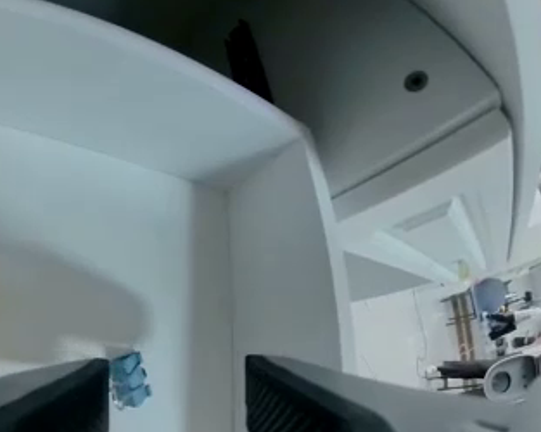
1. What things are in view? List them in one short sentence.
In view are a white open drawer, a small blue object inside it, two black gripper fingers, white cabinet parts, and a cluttered area in the background.
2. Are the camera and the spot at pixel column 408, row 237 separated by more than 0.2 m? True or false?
True.
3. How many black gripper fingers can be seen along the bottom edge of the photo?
Two gripper fingers
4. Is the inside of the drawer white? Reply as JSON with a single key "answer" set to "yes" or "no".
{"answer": "yes"}
